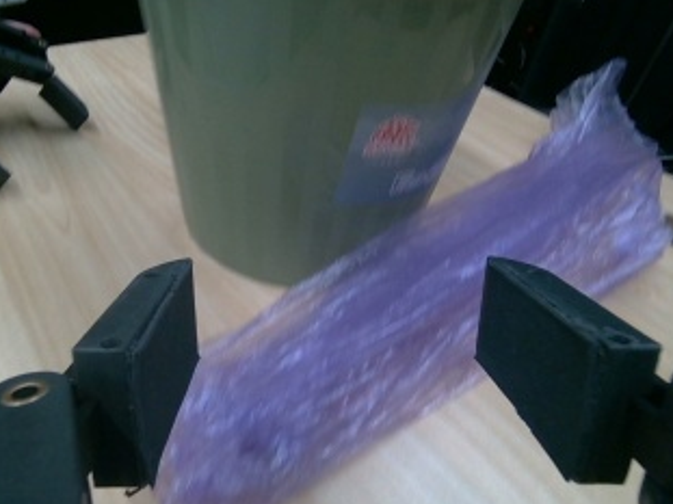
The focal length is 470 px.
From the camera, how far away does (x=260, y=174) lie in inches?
8.91

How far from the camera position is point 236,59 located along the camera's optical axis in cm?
18.9

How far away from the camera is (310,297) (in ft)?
0.88

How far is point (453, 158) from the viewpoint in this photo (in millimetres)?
425

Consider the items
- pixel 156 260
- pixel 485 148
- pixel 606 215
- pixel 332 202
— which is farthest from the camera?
pixel 485 148

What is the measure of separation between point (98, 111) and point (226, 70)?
27.5 cm

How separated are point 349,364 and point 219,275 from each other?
0.313 ft

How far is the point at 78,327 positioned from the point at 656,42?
7.245 ft

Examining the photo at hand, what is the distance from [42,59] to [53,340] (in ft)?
0.84

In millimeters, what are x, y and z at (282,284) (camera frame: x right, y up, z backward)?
(-33, -20, -281)

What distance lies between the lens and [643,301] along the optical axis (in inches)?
12.63

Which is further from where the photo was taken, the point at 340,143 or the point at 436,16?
the point at 340,143

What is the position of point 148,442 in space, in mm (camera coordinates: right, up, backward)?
(-28, -29, -69)

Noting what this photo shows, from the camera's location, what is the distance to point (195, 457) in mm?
201

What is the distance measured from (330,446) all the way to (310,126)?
144mm

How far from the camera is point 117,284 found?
0.863 ft

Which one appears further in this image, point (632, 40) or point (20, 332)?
point (632, 40)

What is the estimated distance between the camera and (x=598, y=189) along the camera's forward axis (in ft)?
1.07

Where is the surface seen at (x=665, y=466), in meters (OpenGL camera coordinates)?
(0.043, -0.028, -0.065)

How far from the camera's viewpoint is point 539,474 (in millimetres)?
222

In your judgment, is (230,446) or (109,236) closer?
(230,446)

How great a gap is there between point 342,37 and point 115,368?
0.15 m

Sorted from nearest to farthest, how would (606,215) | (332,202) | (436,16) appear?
(436,16) → (332,202) → (606,215)
